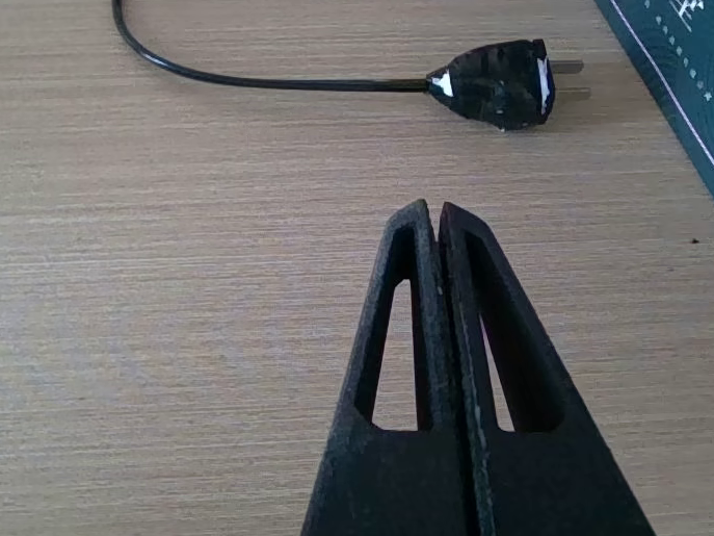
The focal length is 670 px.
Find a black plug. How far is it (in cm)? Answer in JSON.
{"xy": [494, 85], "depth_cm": 25.5}
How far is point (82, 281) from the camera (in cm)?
23.4
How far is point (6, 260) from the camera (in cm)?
23.5
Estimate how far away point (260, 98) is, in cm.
27.0
